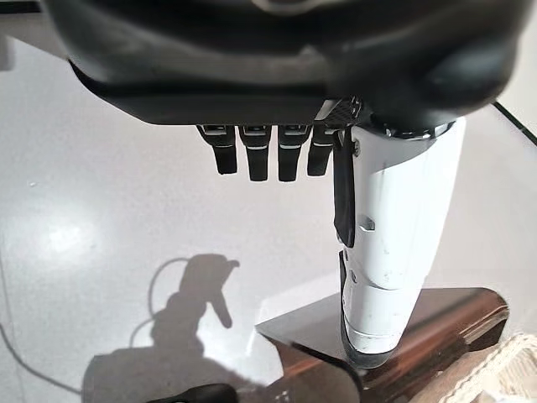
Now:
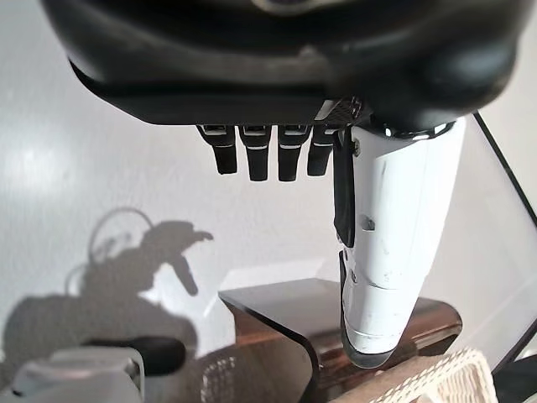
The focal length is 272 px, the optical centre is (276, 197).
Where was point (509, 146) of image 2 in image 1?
[515, 107]
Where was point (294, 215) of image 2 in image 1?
[313, 231]
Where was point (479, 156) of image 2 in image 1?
[486, 126]
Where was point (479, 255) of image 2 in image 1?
[516, 226]
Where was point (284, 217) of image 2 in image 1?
[303, 236]
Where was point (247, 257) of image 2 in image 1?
[277, 284]
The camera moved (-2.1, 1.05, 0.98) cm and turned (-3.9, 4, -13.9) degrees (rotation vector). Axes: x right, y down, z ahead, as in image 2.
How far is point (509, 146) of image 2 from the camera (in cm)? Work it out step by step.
In image 1: (515, 107)
Lens distortion: small
With the camera's turn undone = (515, 107) rotated by (3.9, -4, 13.9) degrees = (503, 148)
Shift in x = 503 - 509 = -6 px, too small to triangulate
Depth ≈ 134.9 cm
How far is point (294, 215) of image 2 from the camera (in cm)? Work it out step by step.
In image 1: (313, 231)
Lens distortion: small
With the camera's turn undone = (313, 231) rotated by (3.9, -4, 13.9) degrees = (287, 218)
Shift in x = 287 - 294 = -7 px, too small to triangulate
Depth ≈ 76.9 cm
